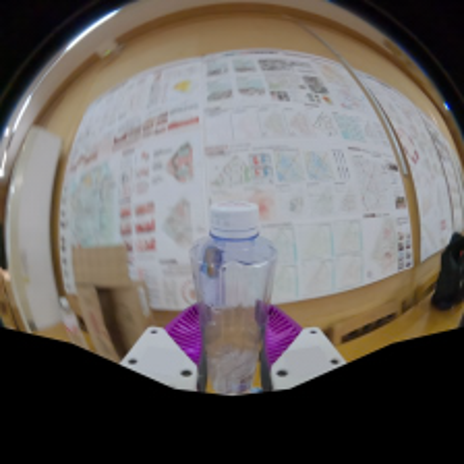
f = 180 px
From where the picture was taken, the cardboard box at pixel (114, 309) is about 16 in away.
